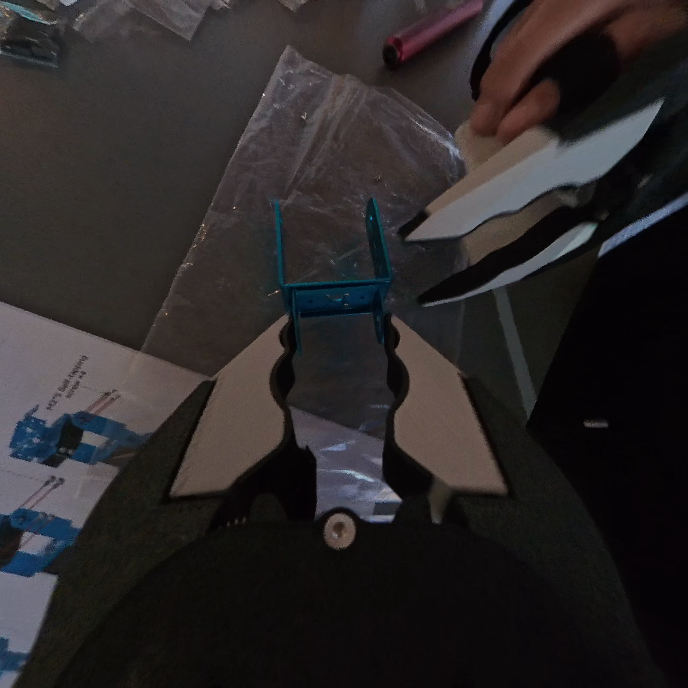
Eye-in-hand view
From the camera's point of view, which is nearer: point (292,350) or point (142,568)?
point (142,568)

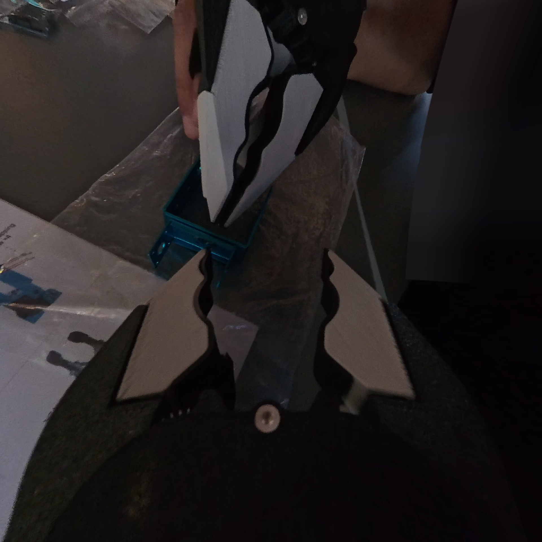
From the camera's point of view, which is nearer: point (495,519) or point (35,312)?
point (495,519)

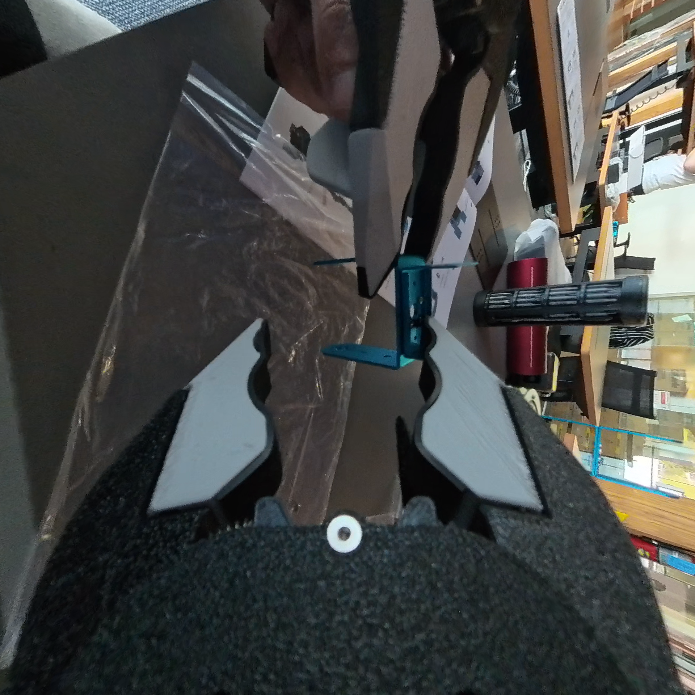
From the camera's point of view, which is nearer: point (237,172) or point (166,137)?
point (166,137)

